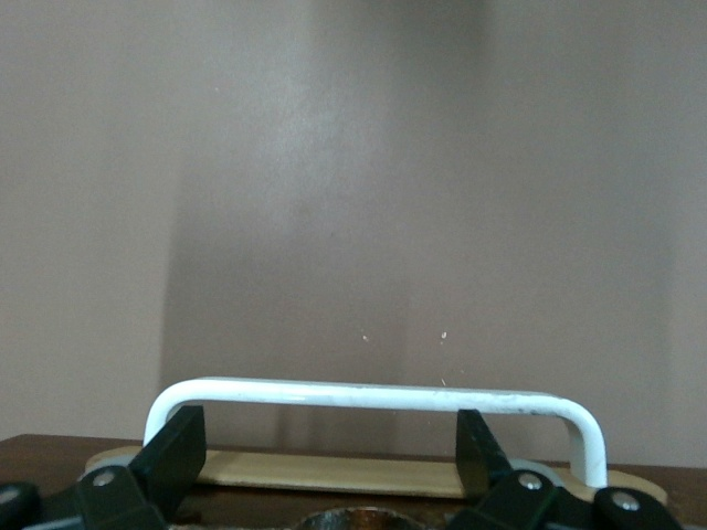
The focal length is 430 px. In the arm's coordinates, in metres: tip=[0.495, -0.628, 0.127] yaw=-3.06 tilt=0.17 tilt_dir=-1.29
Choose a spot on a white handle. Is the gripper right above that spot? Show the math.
White handle: pixel (588, 452)
Going straight down, the gripper lands at: (349, 374)
Offset right in the image ≈ 0.094 m
Offset up in the image ≈ -0.006 m
Image right, in the arm's axes = (cos(yaw), sin(yaw)) = (cos(-3.06), sin(-3.06)) = (-0.997, -0.082)
Image up, in the arm's axes = (-sin(yaw), cos(yaw)) = (0.082, -0.997)
Move = offset right × image right + offset up × image up = 0.094 × (-0.997, -0.082) + (-0.006) × (0.082, -0.997) = (-0.094, -0.002) m
New position = tip + move = (0.495, -0.628) + (-0.094, -0.002) = (0.401, -0.630) m
Distance to move = √((-0.094)² + (-0.002)²) = 0.094 m
Lined up (within 0.02 m)? 0.094 ≥ 0.02, so no
